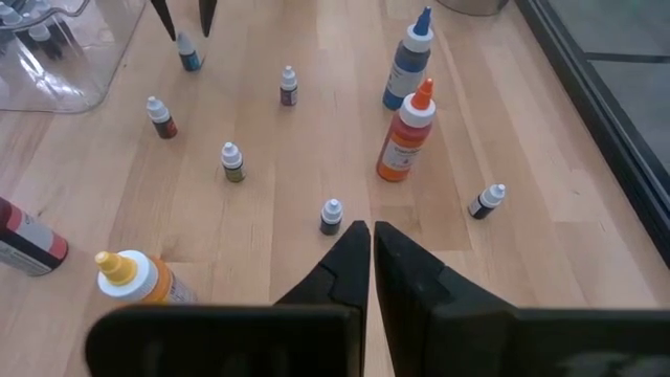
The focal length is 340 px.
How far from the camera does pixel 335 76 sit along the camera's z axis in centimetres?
42.9

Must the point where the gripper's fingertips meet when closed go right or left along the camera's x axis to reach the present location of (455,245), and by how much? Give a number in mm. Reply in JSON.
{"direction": "right", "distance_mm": 104}

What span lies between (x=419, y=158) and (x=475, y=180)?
0.064 metres

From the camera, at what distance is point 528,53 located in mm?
493

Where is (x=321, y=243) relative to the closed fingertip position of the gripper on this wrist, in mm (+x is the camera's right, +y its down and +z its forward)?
(-22, 33, 201)

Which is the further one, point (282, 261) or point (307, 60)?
point (307, 60)

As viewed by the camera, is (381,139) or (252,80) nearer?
(381,139)

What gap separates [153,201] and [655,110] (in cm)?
233.5

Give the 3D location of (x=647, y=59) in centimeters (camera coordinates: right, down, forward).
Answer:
(181.3, -73.8, 196.1)

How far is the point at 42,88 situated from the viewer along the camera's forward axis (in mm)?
371

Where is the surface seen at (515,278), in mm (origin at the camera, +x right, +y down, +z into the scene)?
(165, 83, 309)

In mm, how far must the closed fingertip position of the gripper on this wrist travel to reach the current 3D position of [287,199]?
229

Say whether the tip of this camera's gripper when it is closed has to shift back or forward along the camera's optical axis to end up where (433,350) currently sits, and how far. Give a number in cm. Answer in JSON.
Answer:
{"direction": "back", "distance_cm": 4.9}

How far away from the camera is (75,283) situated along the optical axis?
0.892 feet

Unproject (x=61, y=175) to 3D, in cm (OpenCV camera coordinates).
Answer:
(-26.0, -1.1, 32.1)

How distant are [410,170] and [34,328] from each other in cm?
34.7

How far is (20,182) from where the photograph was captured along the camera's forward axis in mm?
314

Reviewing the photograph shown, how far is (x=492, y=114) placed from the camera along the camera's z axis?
1.375 feet

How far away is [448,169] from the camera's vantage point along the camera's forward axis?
1.209 feet

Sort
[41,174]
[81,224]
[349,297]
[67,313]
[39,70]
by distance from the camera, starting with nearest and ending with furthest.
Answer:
1. [349,297]
2. [67,313]
3. [81,224]
4. [41,174]
5. [39,70]

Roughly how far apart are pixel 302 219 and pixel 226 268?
0.260ft

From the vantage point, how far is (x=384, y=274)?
0.305 feet

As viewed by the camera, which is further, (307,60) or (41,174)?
(307,60)

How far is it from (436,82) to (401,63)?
0.105 metres

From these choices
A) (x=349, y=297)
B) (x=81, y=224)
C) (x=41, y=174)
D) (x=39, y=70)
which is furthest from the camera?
(x=39, y=70)

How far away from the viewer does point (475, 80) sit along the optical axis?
17.78 inches
